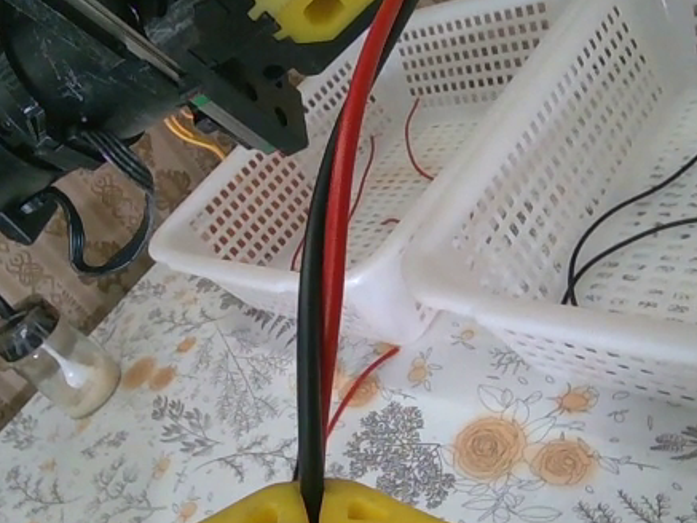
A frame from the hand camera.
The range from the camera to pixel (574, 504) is 30.7 centimeters.
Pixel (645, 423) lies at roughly 32.1 centimeters from the camera.
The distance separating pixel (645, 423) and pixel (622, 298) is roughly 8.3 centimeters.
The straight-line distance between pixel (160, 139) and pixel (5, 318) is 37.2 centimeters.
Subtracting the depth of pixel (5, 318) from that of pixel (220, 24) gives -37.4 centimeters.
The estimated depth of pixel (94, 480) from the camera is 49.0 centimeters.
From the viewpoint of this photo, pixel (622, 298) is 37.8 centimeters away.
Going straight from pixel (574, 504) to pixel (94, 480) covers 37.2 centimeters.
